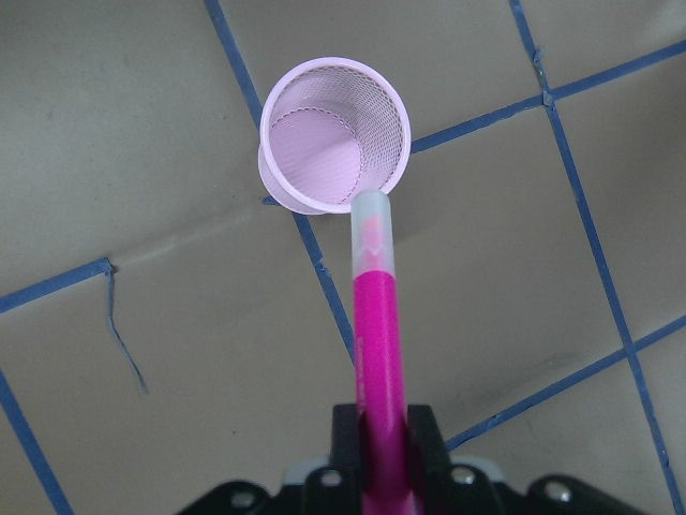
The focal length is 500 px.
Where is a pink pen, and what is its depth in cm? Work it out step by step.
Position in the image: (382, 408)
Edges: (354, 354), (400, 351)
Span in pixels = √((400 − 354)² + (354 − 351)²) = 46 px
True span ≈ 1.5 cm
Depth = focal length × true span / span in pixels = 500 × 1.5 / 46 = 16.3 cm
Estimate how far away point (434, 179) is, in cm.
41.2
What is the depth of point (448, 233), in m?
0.417
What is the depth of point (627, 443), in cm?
46.6
